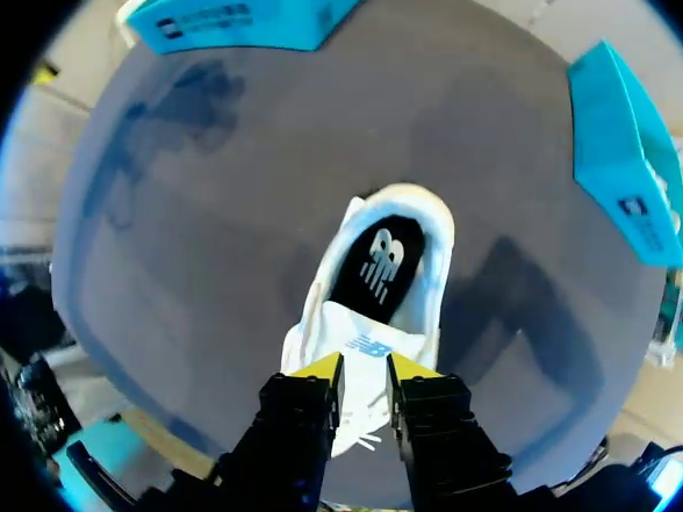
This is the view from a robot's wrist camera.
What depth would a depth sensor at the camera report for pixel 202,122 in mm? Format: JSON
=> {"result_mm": 247}
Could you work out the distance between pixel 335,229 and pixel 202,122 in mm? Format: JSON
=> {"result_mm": 231}
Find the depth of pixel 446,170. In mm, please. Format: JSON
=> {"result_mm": 237}
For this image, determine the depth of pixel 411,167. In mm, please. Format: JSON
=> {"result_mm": 238}
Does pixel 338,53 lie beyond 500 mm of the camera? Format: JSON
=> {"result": false}
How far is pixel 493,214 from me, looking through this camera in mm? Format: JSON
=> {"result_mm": 236}
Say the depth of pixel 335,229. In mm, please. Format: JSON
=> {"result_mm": 244}
